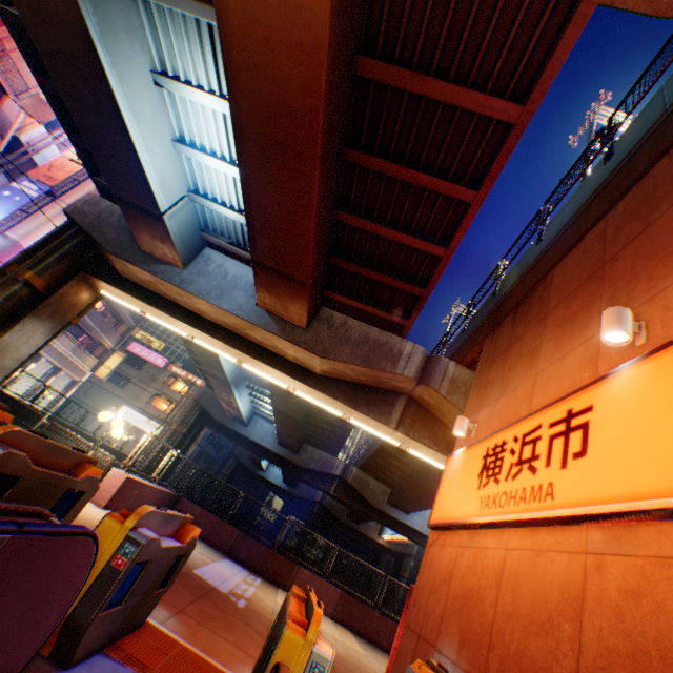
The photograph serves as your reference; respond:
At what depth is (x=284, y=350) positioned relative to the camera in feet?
42.2

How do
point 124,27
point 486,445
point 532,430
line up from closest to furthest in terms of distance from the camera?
point 532,430 < point 486,445 < point 124,27

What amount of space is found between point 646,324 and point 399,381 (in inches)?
338

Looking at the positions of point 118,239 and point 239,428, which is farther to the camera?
point 239,428

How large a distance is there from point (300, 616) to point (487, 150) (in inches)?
332

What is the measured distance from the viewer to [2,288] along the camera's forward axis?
1254cm

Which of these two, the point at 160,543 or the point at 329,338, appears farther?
the point at 329,338

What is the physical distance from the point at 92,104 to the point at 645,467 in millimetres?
12724

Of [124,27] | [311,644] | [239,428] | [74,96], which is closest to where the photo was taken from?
[311,644]

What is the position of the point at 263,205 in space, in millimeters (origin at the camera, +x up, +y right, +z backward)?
(3356, -1873, -8625)

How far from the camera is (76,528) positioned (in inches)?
87.6

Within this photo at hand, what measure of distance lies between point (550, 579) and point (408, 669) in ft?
7.21

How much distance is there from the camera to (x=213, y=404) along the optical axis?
32656mm

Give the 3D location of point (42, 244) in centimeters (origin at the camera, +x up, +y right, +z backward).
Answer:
(368, -1174, -1345)

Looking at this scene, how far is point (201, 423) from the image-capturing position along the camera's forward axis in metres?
33.0

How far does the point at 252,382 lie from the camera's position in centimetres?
2489

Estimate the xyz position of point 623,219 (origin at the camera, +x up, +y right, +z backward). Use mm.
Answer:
(1994, 4873, -5723)

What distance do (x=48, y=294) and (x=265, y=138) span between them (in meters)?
12.2

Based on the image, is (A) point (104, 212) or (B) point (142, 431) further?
(B) point (142, 431)

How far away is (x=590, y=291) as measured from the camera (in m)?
5.65

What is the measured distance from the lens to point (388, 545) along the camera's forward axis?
51000 mm

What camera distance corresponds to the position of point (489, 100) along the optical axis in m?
6.11

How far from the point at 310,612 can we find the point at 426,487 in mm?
20215
